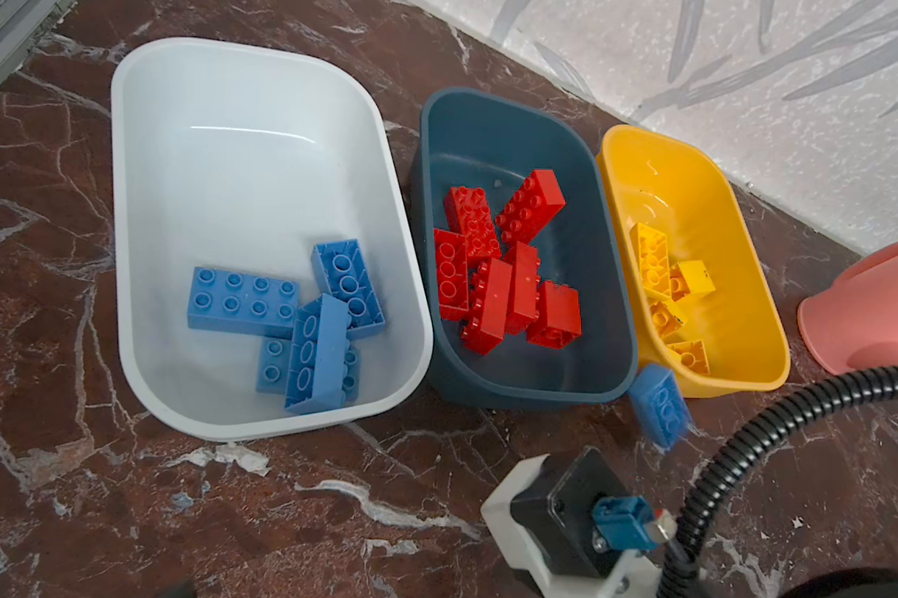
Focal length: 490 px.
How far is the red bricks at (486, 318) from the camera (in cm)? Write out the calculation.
True size ≈ 7.0 cm
Edges: (480, 353), (499, 259)
Apparent size = √((499 - 480)² + (353 - 259)²) = 96 px
Depth = focal length · true size / apparent size = 490 · 7.0 / 96 = 35.7 cm
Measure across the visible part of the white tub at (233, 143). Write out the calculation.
True size ≈ 16.5 cm
Edges: (114, 243), (408, 231)
Apparent size = √((408 - 114)² + (243 - 231)²) = 294 px
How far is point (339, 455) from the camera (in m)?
0.32
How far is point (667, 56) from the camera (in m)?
0.57
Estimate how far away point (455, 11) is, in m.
0.56
